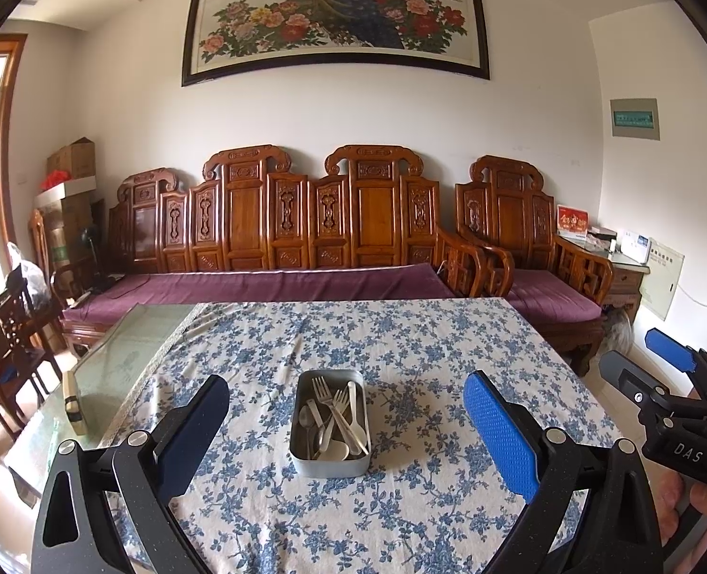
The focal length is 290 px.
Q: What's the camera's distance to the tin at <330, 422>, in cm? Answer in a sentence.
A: Measured from the camera, the tin at <330, 422> is 46.7 cm away.
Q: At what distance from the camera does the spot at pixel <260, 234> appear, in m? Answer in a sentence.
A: The spot at pixel <260, 234> appears at a camera distance of 1.500 m.
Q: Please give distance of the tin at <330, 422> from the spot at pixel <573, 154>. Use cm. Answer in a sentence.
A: The vector from the tin at <330, 422> to the spot at pixel <573, 154> has a length of 213.5 cm.
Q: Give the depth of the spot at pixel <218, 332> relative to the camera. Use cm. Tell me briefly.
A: The depth of the spot at pixel <218, 332> is 74.6 cm.
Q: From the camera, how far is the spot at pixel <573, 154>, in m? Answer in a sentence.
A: Seen from the camera, the spot at pixel <573, 154> lies at a depth of 1.417 m.
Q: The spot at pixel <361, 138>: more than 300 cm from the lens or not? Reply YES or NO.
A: NO
